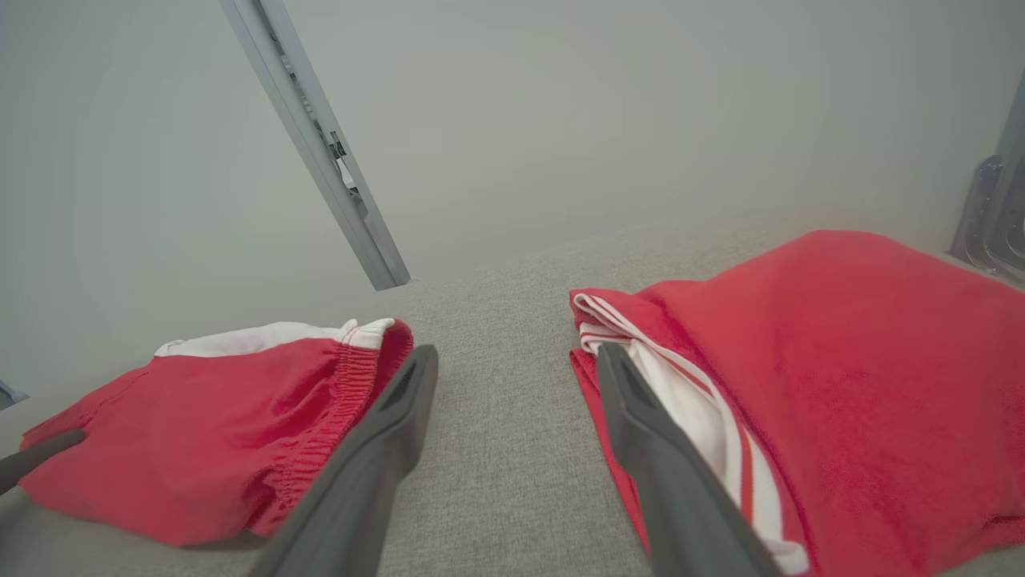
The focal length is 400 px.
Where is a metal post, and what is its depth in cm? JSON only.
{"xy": [320, 151], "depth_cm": 58.9}
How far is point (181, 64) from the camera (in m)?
0.52
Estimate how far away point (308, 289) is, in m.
0.71
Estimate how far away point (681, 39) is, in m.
0.50
